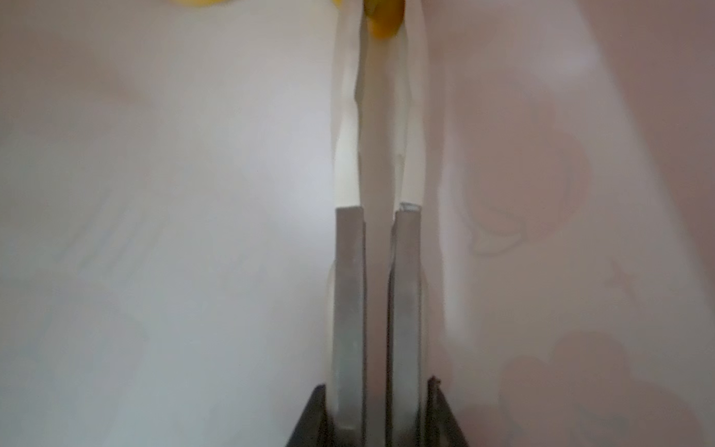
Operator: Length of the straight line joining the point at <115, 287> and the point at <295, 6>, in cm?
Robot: Around 11.2 cm, point to point.
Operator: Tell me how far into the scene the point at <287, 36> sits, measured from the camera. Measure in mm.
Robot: That's 133 mm.
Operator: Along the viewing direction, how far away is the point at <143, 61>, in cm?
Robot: Close to 12.1 cm.
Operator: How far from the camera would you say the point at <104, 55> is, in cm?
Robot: Close to 11.8 cm.
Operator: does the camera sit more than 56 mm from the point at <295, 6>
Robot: yep
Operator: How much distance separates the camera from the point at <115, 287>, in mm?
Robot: Depth: 107 mm.
